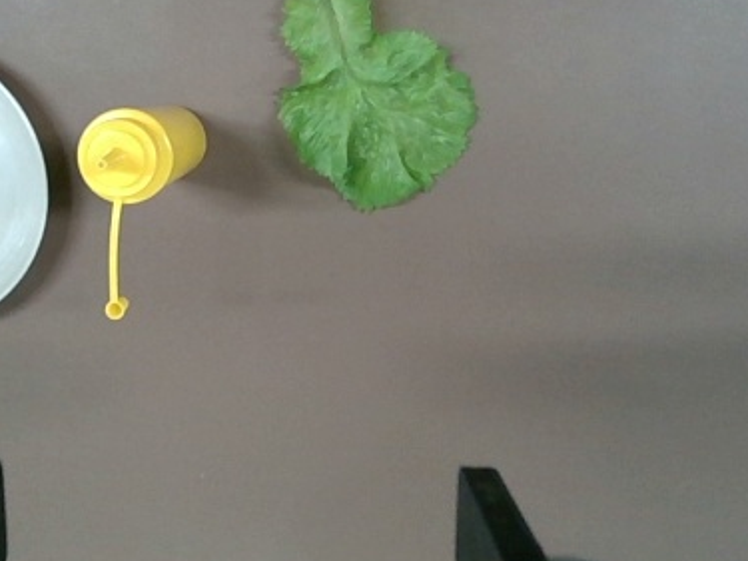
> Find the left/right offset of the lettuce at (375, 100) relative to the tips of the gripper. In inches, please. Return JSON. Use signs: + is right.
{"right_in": 2.8}
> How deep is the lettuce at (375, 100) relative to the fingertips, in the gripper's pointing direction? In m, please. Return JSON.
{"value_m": 0.346}
